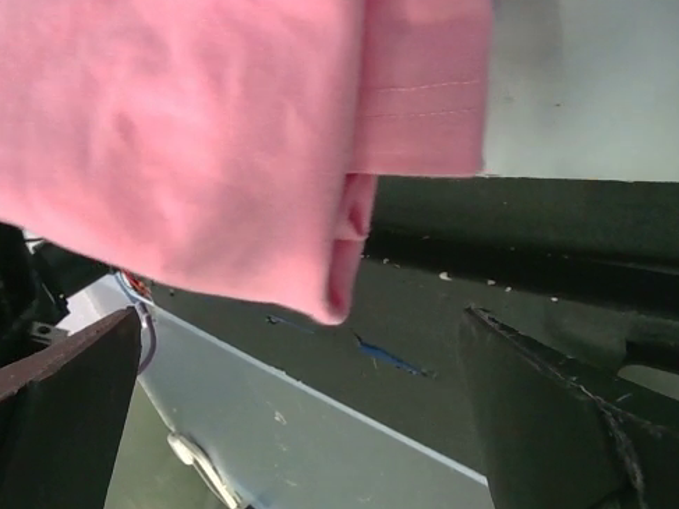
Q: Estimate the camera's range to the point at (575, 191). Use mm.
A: 169 mm.
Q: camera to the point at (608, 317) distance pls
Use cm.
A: 17.5 cm.
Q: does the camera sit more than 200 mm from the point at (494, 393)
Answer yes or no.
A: No.
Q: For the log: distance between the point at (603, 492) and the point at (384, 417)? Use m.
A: 0.256 m.
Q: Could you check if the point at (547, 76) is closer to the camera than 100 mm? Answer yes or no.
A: No.
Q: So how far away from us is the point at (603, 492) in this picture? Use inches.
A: 3.2 in.
